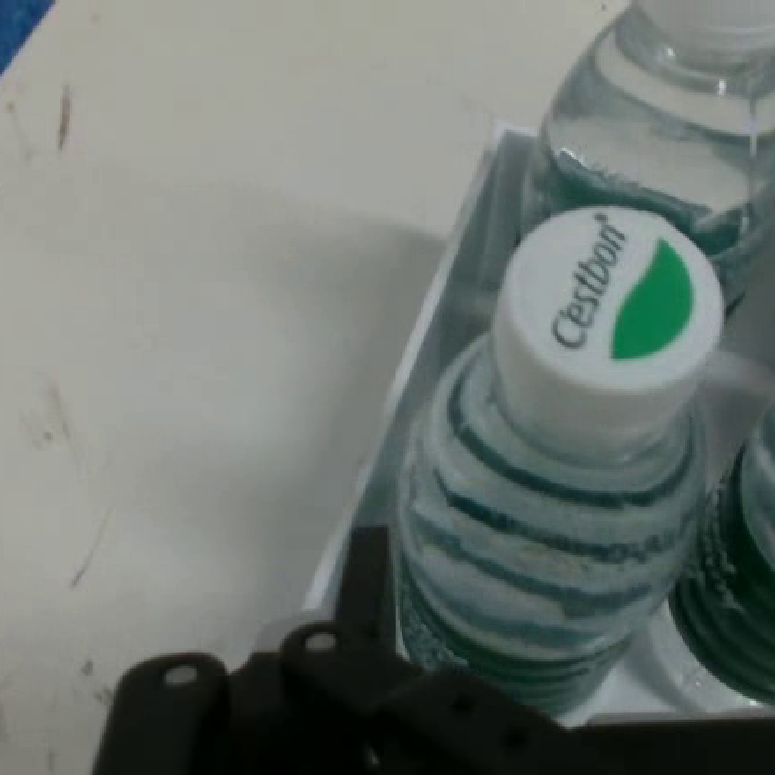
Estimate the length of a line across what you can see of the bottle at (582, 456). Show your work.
Actual size: about 5.3 cm
Opposite edges: (429, 399), (703, 502)
Size in the image = sqrt((703 - 429)^2 + (502 - 399)^2) = 293 px
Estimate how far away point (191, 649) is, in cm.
31.0
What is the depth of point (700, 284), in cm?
14.9
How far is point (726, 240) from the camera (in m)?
0.23
